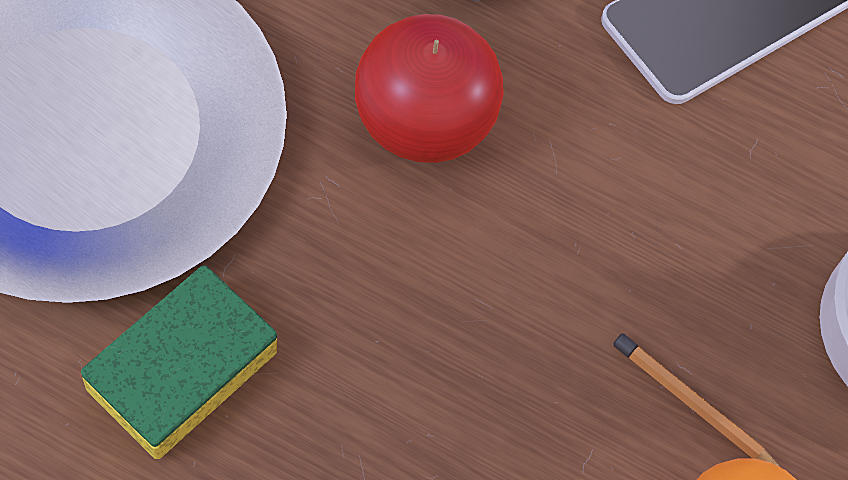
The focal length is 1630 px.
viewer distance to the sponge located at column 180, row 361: 839 mm
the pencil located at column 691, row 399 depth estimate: 873 mm
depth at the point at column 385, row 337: 884 mm
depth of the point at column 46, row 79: 931 mm
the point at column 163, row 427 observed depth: 823 mm
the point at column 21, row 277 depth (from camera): 864 mm
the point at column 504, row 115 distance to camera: 951 mm
